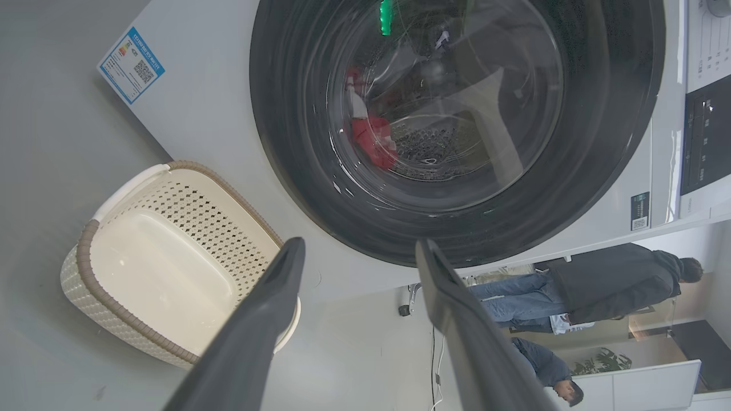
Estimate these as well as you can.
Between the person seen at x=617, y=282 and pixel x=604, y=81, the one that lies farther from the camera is the person seen at x=617, y=282.
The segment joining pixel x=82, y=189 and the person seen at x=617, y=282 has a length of 237 centimetres.
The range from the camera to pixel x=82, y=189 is 36 centimetres.
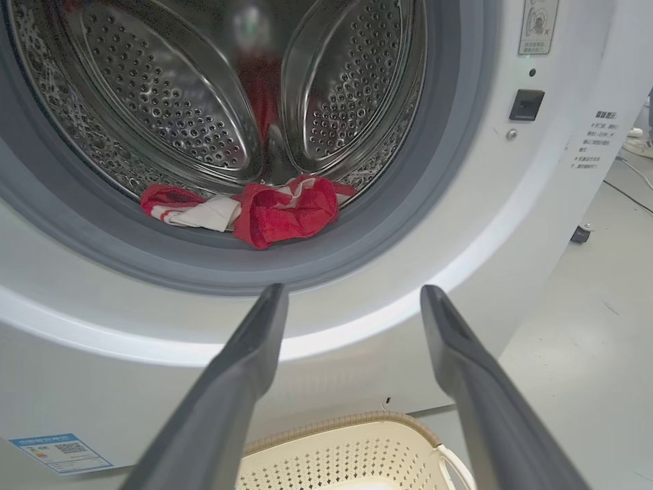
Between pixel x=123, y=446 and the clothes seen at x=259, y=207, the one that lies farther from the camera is pixel x=123, y=446.
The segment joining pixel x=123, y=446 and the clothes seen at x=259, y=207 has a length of 33 centimetres.
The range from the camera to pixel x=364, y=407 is 44 centimetres.
